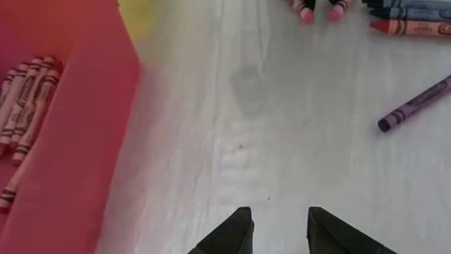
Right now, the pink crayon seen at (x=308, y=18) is 0.189 metres from the gripper tips.
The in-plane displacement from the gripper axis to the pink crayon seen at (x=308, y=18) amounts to 0.034 metres to the right and 0.084 metres up.
